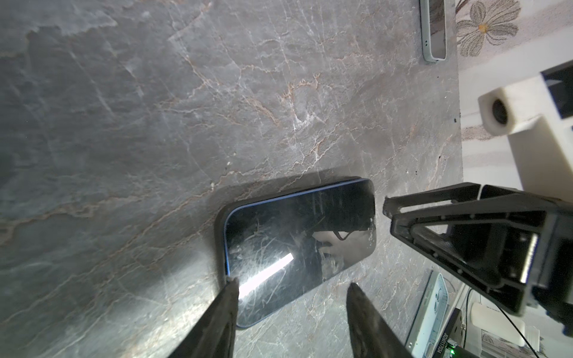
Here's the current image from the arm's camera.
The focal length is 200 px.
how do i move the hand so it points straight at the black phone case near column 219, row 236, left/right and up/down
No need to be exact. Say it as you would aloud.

four centimetres to the left; one centimetre up

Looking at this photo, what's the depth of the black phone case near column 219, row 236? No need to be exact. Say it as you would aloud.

twelve centimetres

